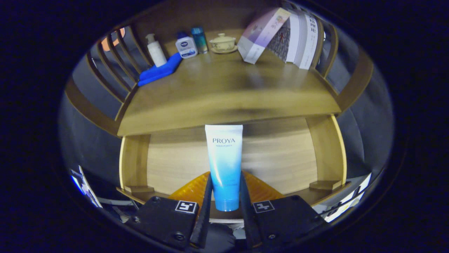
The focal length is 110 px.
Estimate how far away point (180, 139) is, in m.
0.28
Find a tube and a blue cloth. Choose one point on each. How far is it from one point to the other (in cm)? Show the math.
Tube: pixel (225, 165), depth ≈ 11.7 cm
Blue cloth: pixel (160, 70), depth ≈ 25.4 cm
Gap in the image plane ≈ 32.2 cm
Depth gap = 25.4 - 11.7 = 13.7 cm
Straight-line distance = √(gap in the image plane² + depth gap²) = √(32.2² + 13.7²) = 35.0 cm
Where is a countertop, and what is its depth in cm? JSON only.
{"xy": [225, 95], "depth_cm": 19.5}
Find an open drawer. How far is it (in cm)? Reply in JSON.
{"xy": [280, 150], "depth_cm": 23.5}
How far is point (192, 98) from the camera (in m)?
0.20
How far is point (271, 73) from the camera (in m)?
0.21
